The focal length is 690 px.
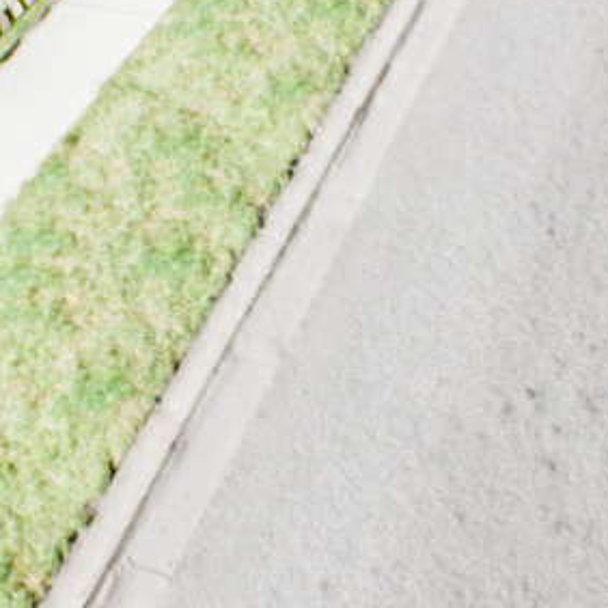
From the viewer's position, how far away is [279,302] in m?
4.42

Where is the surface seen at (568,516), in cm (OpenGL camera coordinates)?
(132, -107, -339)

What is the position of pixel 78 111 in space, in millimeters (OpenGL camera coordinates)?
(-1806, 1546, -5649)

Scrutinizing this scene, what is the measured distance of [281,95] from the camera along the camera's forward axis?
530 centimetres

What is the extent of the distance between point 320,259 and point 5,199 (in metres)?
2.48

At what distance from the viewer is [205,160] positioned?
5.07 metres

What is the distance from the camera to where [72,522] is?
375 centimetres

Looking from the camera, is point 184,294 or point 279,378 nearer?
point 279,378

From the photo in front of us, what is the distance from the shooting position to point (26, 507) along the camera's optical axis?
385 cm

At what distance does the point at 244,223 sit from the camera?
15.4 feet

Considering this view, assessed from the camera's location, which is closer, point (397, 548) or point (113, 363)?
point (397, 548)

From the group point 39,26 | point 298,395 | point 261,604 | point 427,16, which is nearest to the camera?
point 261,604

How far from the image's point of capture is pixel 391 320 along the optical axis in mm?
4197

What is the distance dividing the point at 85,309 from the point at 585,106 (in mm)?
3709

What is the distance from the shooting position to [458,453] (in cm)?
367

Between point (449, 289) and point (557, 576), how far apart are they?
1.74 metres

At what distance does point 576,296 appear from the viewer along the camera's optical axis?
4044 millimetres

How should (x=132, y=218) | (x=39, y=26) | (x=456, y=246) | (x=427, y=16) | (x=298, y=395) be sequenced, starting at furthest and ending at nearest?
(x=39, y=26)
(x=427, y=16)
(x=132, y=218)
(x=456, y=246)
(x=298, y=395)

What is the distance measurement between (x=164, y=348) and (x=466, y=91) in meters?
2.91

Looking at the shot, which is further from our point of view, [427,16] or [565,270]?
[427,16]

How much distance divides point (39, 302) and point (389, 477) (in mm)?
2575

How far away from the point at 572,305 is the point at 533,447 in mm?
931

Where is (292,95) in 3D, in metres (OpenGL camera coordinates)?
(-0.08, 1.58, -5.28)
